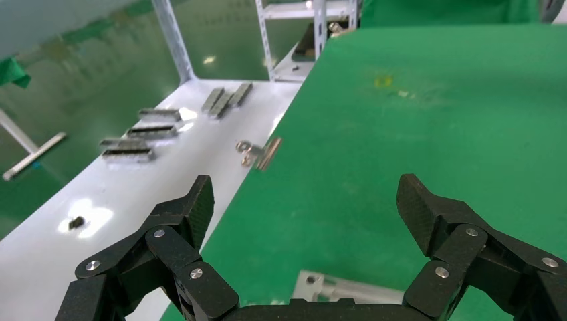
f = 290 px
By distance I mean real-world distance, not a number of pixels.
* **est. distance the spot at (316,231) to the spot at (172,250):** 10.2 inches
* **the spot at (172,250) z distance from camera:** 3.9 inches
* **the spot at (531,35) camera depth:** 25.1 inches
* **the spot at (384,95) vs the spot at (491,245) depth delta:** 17.4 inches
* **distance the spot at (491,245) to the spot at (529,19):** 54.7 inches
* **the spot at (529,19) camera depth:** 41.9 inches
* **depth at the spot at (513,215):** 13.0 inches
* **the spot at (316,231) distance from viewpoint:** 13.5 inches
